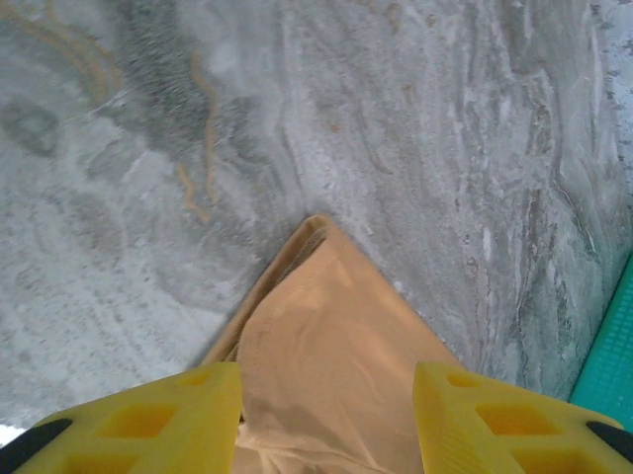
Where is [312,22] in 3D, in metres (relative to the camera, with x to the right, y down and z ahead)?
(-0.004, -0.104, 0.186)

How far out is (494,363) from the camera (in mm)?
385

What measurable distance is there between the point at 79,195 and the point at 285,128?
0.306ft

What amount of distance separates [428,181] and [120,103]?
0.630ft

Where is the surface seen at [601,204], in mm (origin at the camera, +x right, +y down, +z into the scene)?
(359, -42, 491)

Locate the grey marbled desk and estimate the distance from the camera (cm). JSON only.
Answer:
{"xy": [199, 118], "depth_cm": 16.3}

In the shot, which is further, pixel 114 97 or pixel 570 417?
pixel 114 97

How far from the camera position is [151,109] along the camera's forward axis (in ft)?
0.49

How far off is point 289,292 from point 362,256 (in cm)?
5.9

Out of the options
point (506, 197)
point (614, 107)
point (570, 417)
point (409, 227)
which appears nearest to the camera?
point (570, 417)

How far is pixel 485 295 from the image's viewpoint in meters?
0.35

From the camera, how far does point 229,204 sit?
0.18 meters

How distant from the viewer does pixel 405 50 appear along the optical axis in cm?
22.7

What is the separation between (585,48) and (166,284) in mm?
437

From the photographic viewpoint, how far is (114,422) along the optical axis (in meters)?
0.07

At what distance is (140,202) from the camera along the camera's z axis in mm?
155

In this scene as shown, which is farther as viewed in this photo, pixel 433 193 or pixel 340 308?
pixel 433 193

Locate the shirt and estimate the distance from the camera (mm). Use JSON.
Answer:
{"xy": [336, 336], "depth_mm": 233}

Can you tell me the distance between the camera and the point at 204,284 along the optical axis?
0.18 metres
